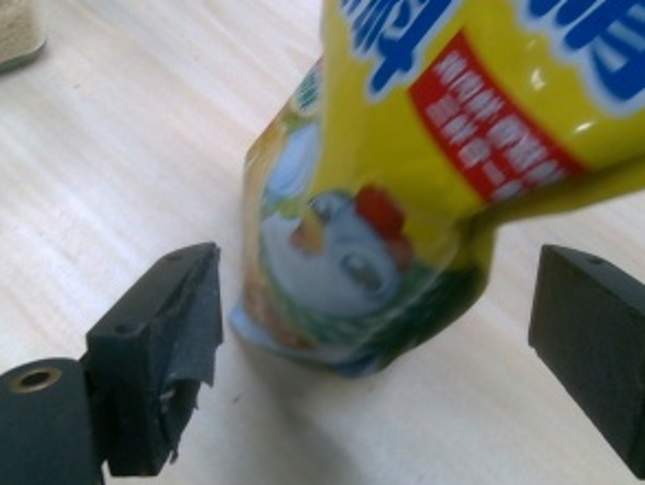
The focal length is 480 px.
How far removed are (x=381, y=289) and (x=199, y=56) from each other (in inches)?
7.68

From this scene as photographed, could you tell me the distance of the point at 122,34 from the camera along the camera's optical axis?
23.7 cm

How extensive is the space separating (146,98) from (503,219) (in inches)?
7.55

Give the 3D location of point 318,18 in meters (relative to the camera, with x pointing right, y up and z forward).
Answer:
(-0.003, 0.134, 0.286)

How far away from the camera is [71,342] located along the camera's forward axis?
0.500 feet

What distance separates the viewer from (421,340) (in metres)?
0.11

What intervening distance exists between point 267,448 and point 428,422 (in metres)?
0.06

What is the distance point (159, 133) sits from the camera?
20.7 centimetres

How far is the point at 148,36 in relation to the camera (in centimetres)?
24.1

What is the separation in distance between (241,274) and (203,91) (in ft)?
0.33

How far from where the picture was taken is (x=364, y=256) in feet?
0.30

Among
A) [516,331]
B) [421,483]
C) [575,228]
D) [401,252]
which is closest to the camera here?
[401,252]

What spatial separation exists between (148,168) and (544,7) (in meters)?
0.17

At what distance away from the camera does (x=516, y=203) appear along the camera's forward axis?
6.7 cm

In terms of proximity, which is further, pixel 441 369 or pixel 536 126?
pixel 441 369

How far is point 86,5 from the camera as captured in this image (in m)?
0.24

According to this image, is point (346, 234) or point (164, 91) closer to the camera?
point (346, 234)

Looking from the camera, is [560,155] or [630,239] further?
[630,239]

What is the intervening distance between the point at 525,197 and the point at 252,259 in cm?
8.9

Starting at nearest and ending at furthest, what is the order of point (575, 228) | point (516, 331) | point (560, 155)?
point (560, 155) → point (516, 331) → point (575, 228)

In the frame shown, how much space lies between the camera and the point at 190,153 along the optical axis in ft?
0.67

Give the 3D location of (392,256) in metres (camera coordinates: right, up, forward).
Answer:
(0.013, -0.003, 0.085)

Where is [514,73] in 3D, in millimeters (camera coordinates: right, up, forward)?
(25, 22, 63)
